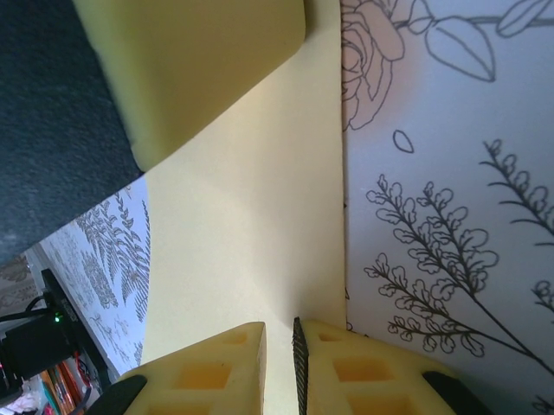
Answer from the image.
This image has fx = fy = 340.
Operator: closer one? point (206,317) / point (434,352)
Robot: Point (434,352).
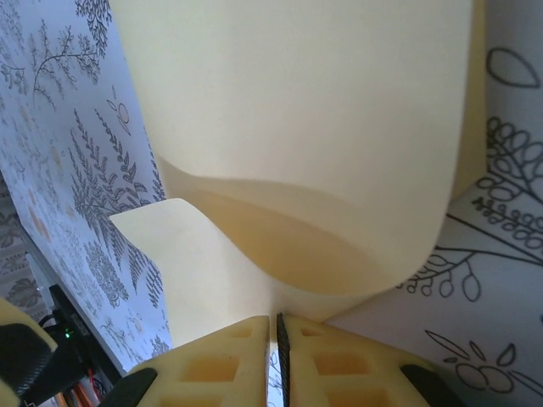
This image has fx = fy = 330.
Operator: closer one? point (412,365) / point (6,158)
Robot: Point (412,365).
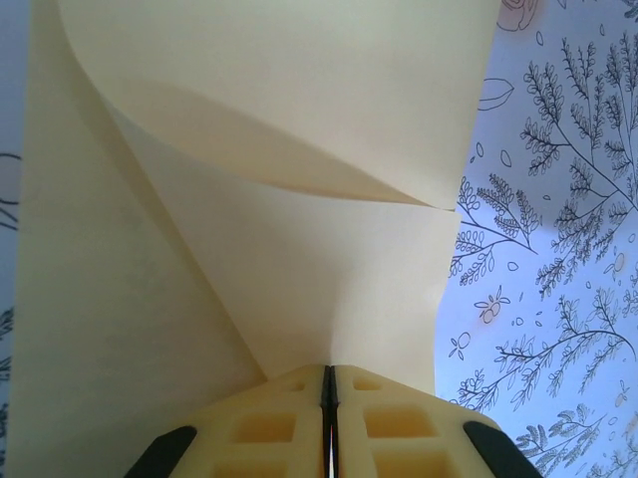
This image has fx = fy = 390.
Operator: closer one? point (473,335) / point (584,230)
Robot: Point (473,335).
